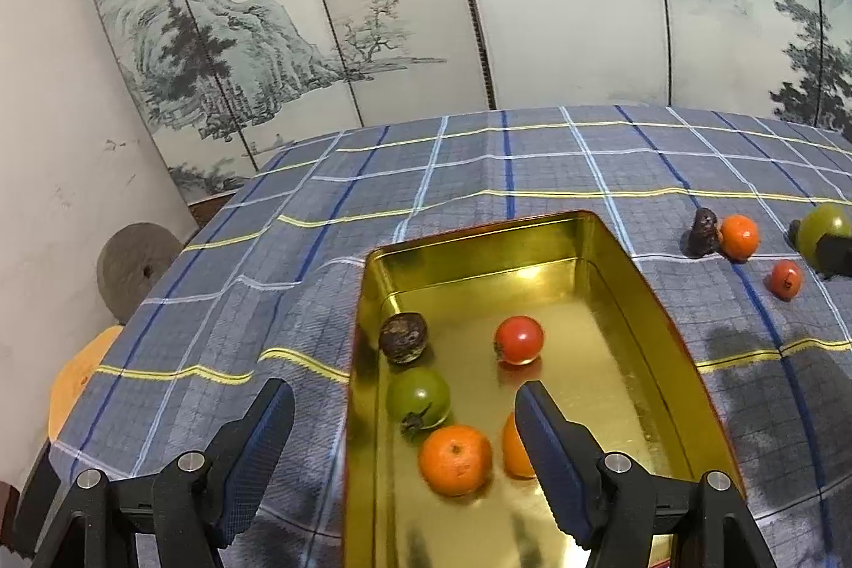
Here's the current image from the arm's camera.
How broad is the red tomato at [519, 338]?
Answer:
3.1 centimetres
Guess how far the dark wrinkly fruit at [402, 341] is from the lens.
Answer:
24.5 centimetres
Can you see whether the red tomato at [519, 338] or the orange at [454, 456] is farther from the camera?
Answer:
The red tomato
